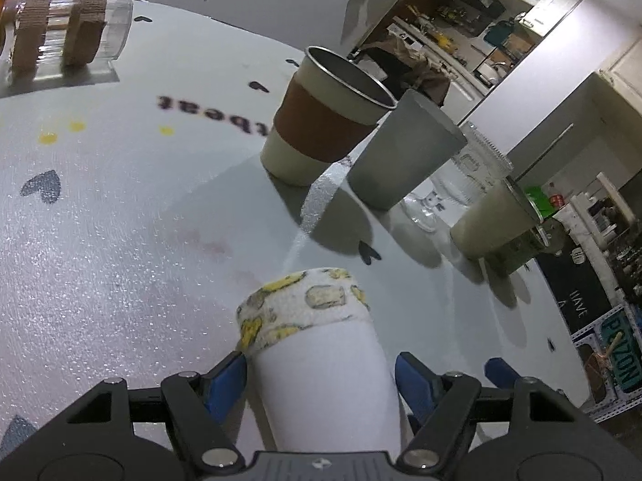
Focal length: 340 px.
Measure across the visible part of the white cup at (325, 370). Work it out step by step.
Actual size ~ 5.4 cm
Edge pixels: (259, 395), (383, 350)
Size in the image = sqrt((383 - 259)**2 + (395 - 350)**2) = 132 px
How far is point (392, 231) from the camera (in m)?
0.328
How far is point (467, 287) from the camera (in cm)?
35.7
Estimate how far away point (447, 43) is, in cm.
220.4
